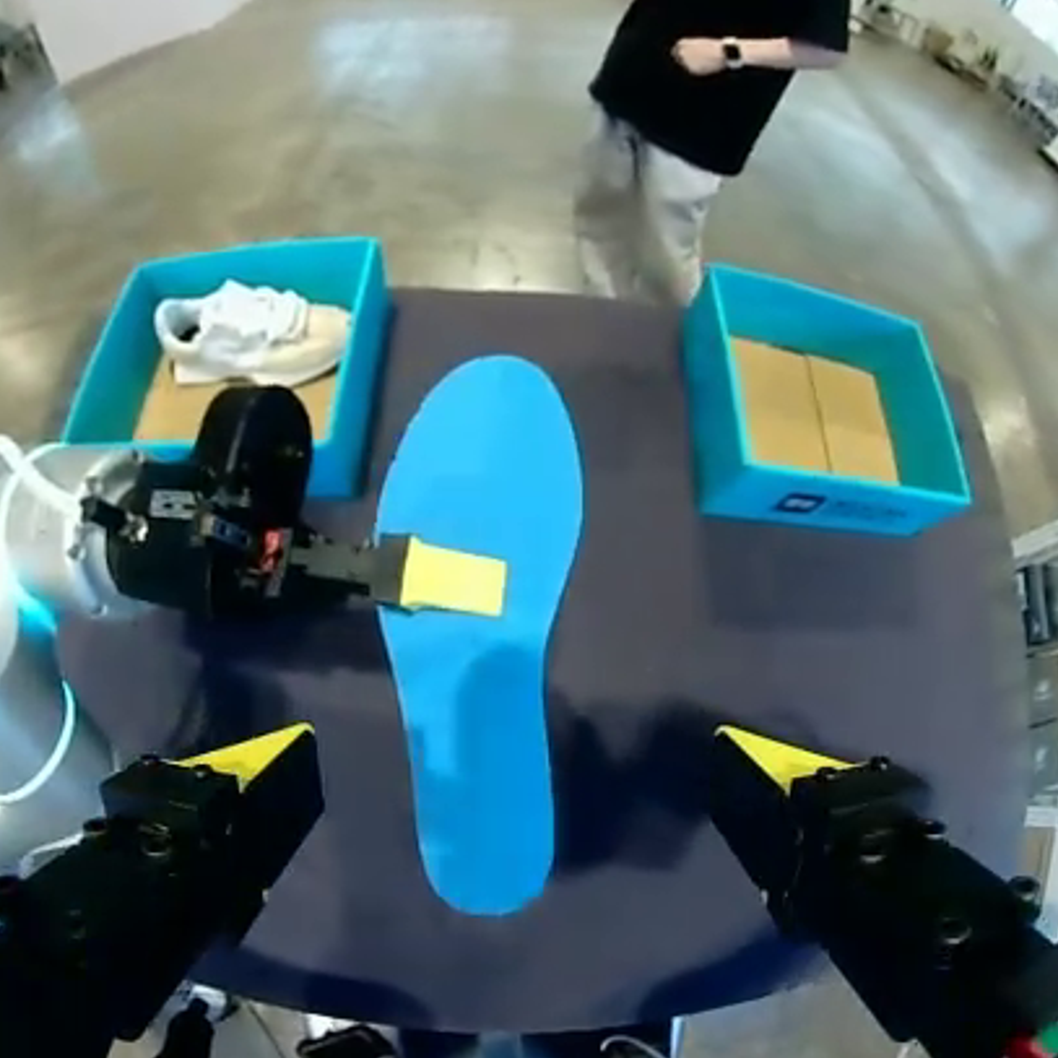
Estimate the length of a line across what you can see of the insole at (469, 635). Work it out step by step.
Actual size: about 6.6 cm
Edges: (386, 635), (549, 635)
Size in pixels = 549 - 386 = 163 px
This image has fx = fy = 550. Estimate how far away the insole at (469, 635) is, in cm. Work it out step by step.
Distance from the camera = focal length * actual size / size in pixels = 550 * 6.6 / 163 = 22.3 cm
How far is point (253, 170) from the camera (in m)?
1.923
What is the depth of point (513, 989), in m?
0.467
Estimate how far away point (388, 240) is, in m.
1.782
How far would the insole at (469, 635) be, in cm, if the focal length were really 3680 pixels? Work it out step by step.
Distance from the camera = focal length * actual size / size in pixels = 3680 * 6.6 / 163 = 149.0 cm
